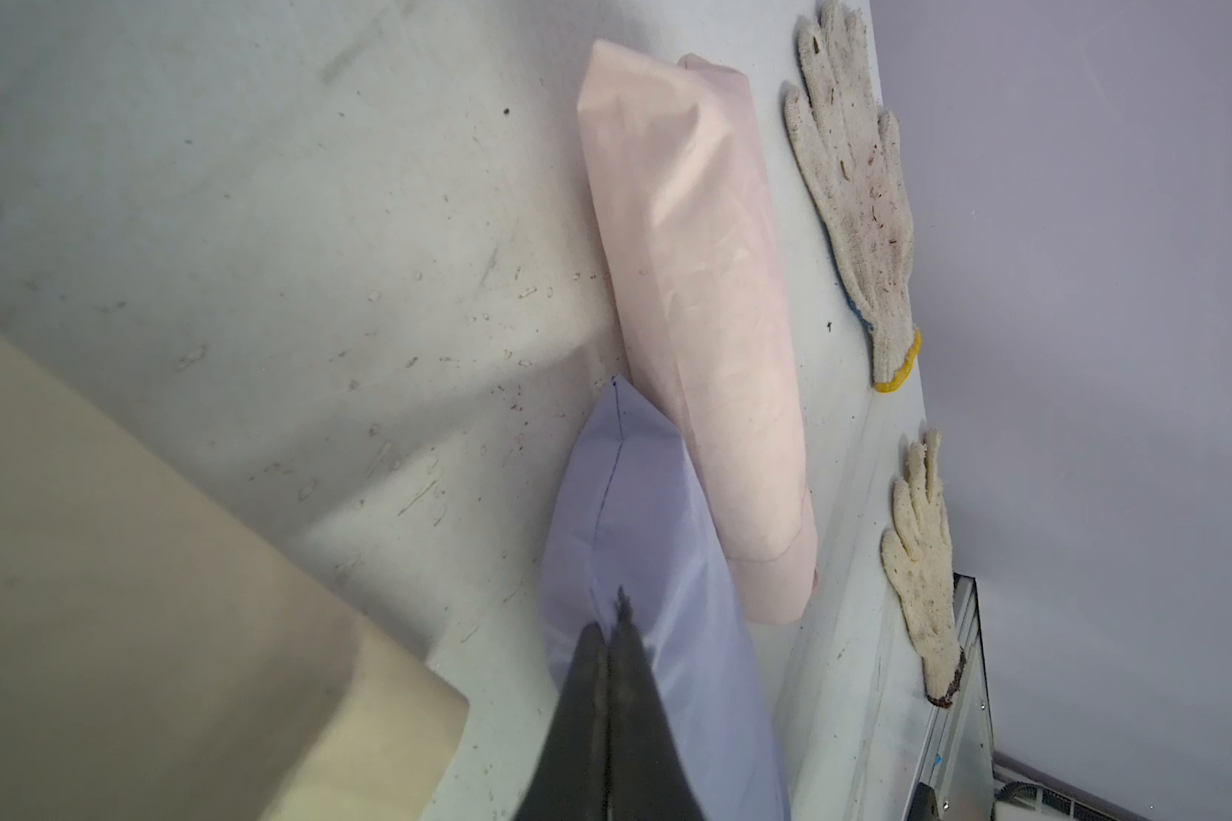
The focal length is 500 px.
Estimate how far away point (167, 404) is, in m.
0.091
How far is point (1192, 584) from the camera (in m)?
0.421
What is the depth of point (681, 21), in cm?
19.4
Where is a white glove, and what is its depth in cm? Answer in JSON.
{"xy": [842, 132], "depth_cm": 28.9}
